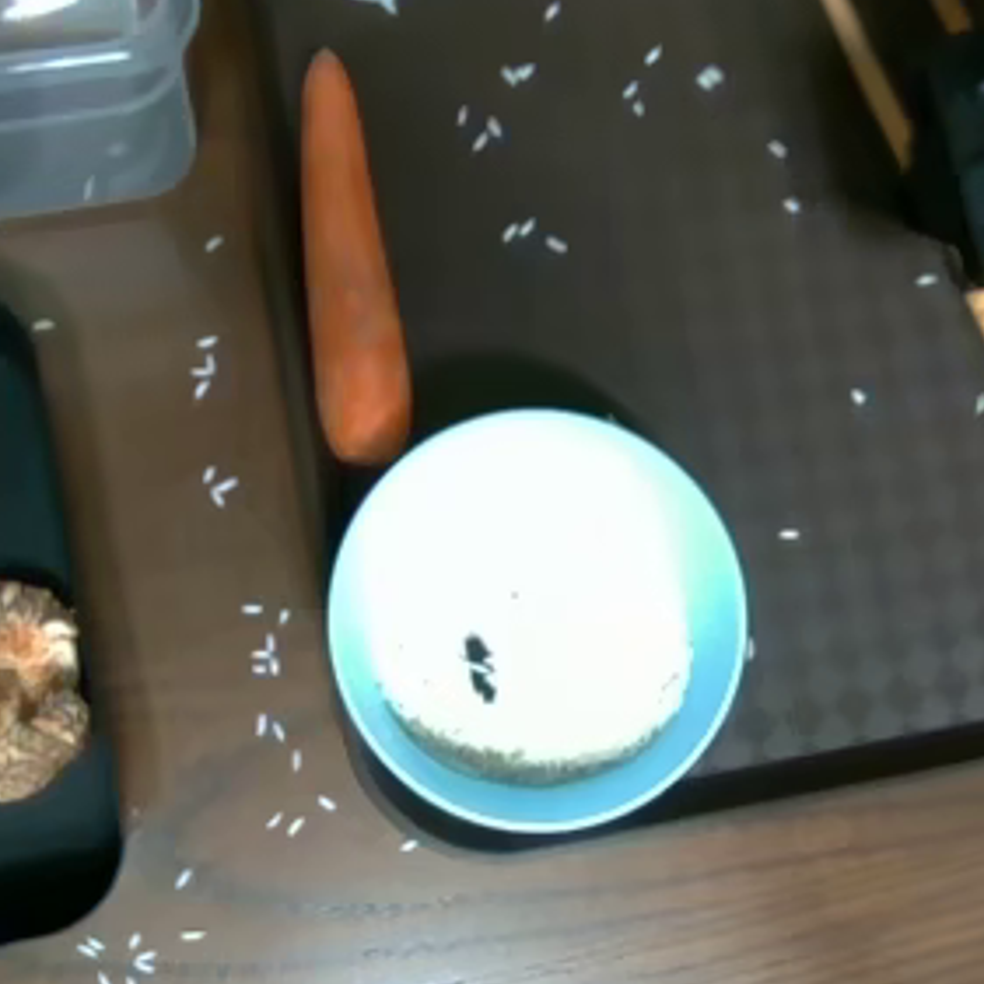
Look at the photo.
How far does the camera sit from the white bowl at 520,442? Looks like 33.2 centimetres.
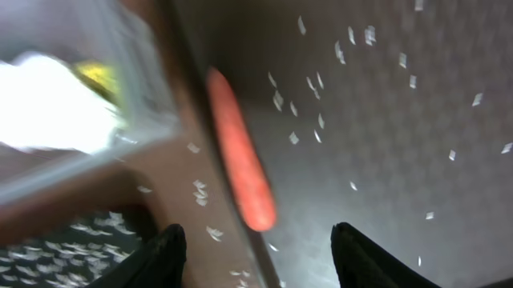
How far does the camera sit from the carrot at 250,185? Looks like 20.6 centimetres.
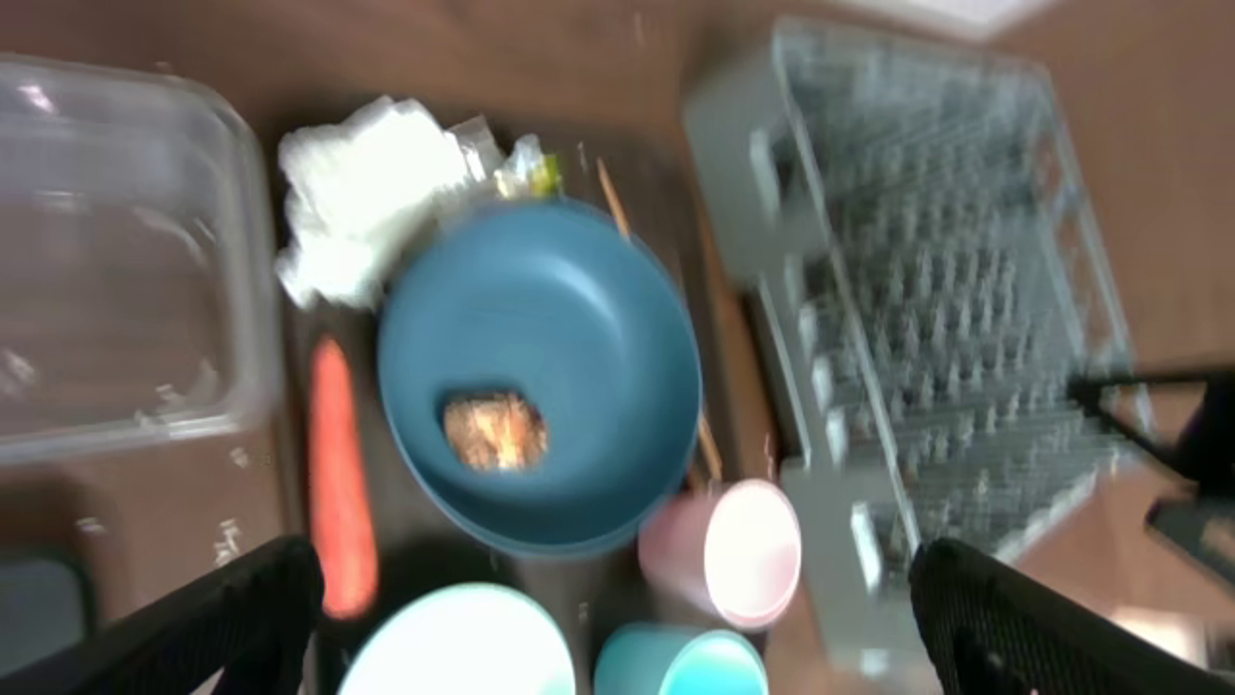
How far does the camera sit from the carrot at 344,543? Looks like 29.9 centimetres.
